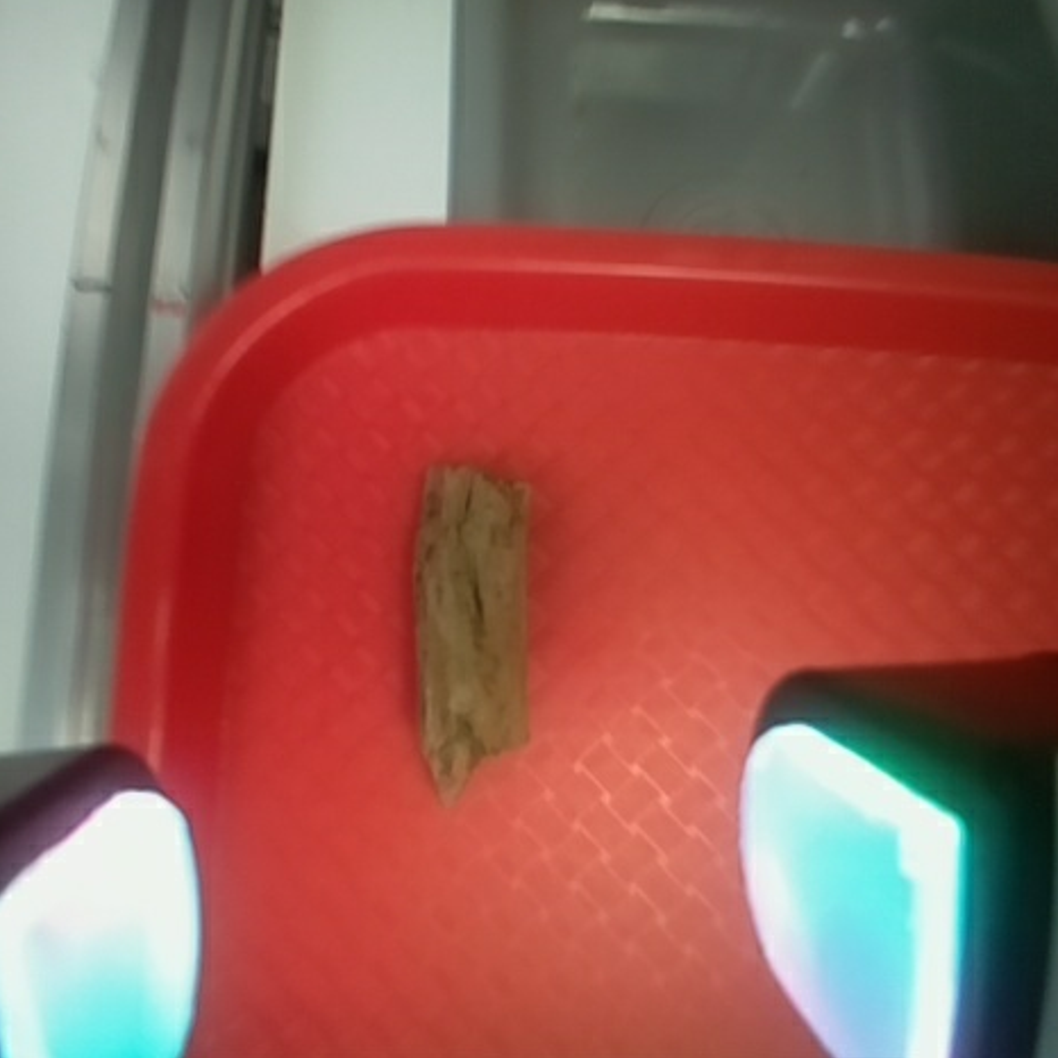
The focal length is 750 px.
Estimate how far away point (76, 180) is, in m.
0.17
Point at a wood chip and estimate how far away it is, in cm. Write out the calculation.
Location: (468, 632)
Edge pixels: (470, 775), (474, 466)
Size in the image = sqrt((474 - 470)^2 + (775 - 466)^2) = 309 px
True size: about 5.9 cm
Distance = focal length * true size / size in the image = 750 * 5.9 / 309 = 14.3 cm
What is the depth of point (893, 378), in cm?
15.8
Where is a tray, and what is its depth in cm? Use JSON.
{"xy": [866, 496], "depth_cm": 15.3}
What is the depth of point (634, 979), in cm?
13.7
